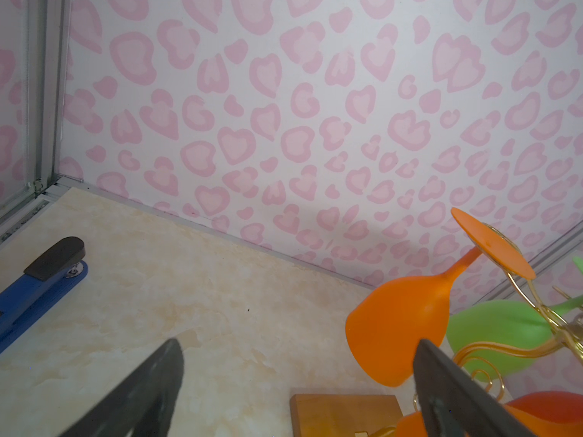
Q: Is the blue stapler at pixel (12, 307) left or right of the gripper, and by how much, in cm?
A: Left 30.5 centimeters.
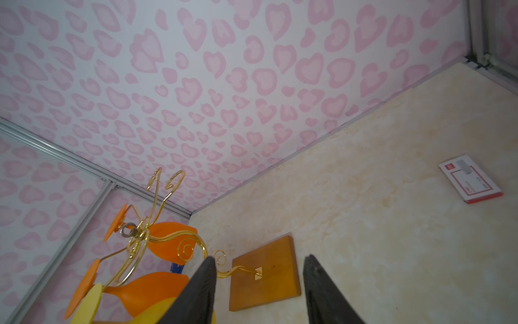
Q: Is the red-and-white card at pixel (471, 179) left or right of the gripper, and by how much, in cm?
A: Right 33.7 centimeters.
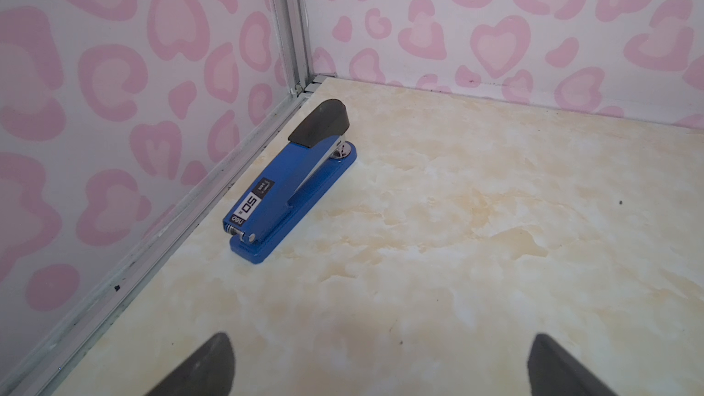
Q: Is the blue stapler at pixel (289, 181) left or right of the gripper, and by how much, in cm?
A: Left 7.3 centimeters.
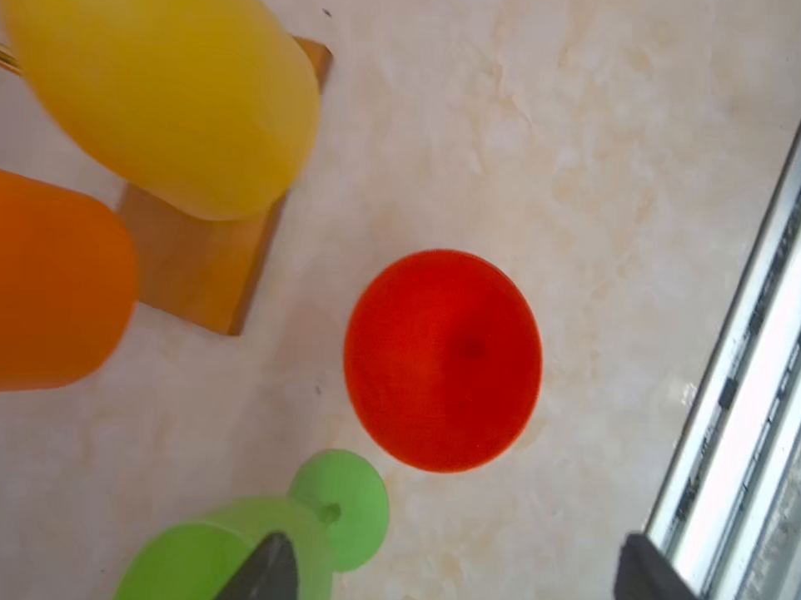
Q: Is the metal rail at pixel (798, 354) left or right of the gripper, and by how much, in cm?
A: Right 22.2 centimeters.
